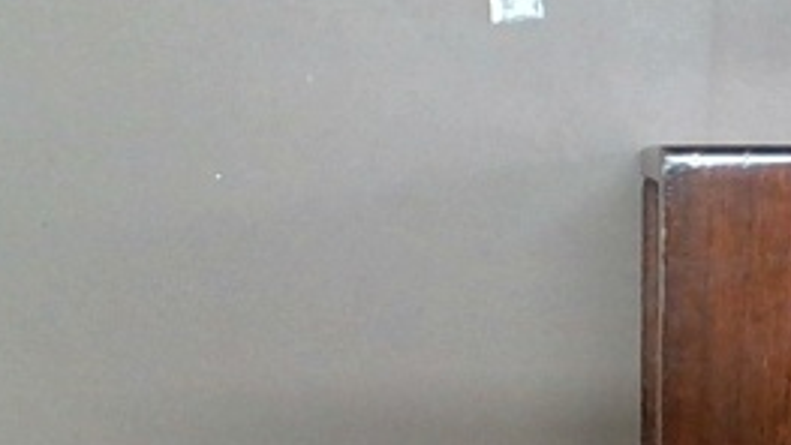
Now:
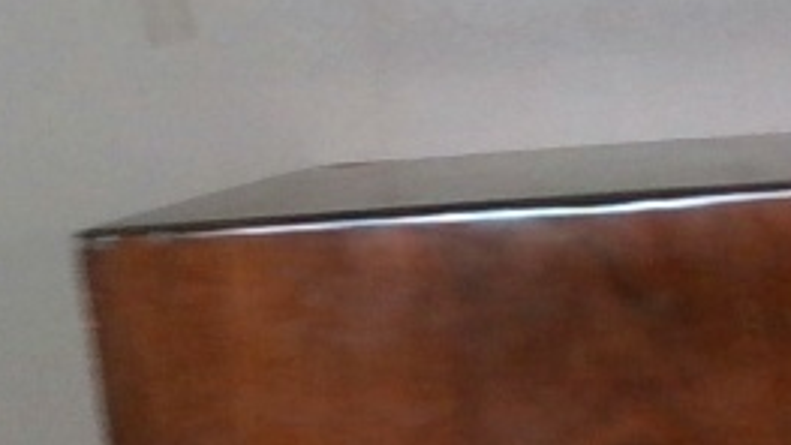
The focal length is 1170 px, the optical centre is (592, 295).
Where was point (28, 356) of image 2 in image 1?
[326, 314]
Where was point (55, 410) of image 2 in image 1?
[346, 370]
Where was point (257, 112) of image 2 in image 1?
[592, 93]
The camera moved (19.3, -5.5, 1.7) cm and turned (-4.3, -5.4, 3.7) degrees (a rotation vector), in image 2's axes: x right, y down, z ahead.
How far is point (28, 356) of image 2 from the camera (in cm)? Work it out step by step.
Same point in image 1: (326, 314)
Lens distortion: small
Without the rotation = (326, 314) rotated by (4.3, 5.4, -3.7) degrees = (439, 240)
Disparity in x = 439 - 28 = 411 px
Pixels from centre = 439 - 592 = -153 px
Depth = (focal length * move right - pixels from centre * move ahead) / disparity = (1170 * 19.3 - (-153) * 1.7) / 411 = (22581 - (-260.1)) / 411 = 22841.1 / 411 = 55.6 cm
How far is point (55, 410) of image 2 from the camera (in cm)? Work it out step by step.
Same point in image 1: (346, 370)
Lens distortion: small
Without the rotation = (346, 370) rotated by (4.3, 5.4, -3.7) degrees = (462, 294)
Disparity in x = 462 - 55 = 407 px
Pixels from centre = 462 - 592 = -130 px
Depth = (focal length * move right - pixels from centre * move ahead) / disparity = (1170 * 19.3 - (-130) * 1.7) / 407 = (22581 - (-221)) / 407 = 22802 / 407 = 56.0 cm
